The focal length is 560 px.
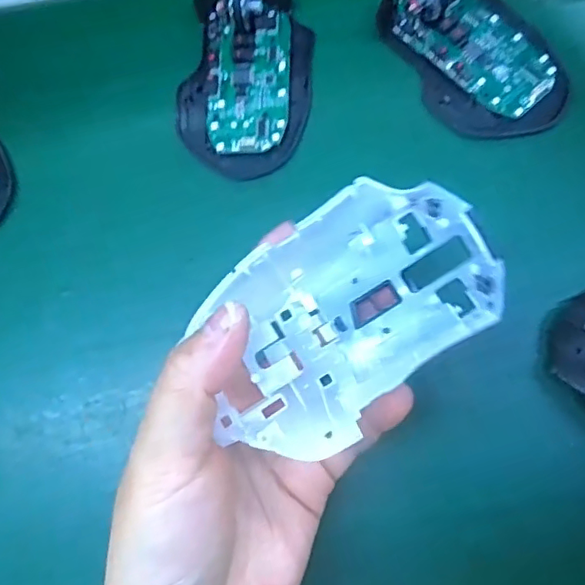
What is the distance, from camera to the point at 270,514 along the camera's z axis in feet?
0.664

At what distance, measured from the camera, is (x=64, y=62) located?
0.341 m

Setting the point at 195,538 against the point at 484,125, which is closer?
the point at 195,538

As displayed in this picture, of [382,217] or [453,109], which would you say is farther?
[453,109]

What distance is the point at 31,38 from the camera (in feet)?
1.118

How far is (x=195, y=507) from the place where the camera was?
6.58 inches

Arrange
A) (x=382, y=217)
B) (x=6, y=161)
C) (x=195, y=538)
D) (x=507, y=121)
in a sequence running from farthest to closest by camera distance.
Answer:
(x=6, y=161)
(x=507, y=121)
(x=382, y=217)
(x=195, y=538)

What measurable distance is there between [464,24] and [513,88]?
48 millimetres

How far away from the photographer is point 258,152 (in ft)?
1.005

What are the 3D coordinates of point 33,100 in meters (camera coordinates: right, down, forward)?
(-0.156, -0.116, 0.336)

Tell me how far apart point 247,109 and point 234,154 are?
28mm

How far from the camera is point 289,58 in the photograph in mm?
314

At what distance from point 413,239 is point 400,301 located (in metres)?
0.025

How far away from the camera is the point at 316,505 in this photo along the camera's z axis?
0.690ft

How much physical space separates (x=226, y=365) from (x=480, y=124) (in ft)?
0.706

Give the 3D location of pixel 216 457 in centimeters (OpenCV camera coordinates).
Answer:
(-2.4, 5.2, 18.1)

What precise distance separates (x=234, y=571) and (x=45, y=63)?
12.05 inches

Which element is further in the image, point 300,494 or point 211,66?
point 211,66

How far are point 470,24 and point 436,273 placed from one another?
0.597ft

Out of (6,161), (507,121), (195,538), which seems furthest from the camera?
(6,161)

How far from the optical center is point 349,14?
1.073ft

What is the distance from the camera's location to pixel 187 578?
166 mm

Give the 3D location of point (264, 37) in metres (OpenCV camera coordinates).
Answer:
(-0.016, -0.150, 0.319)
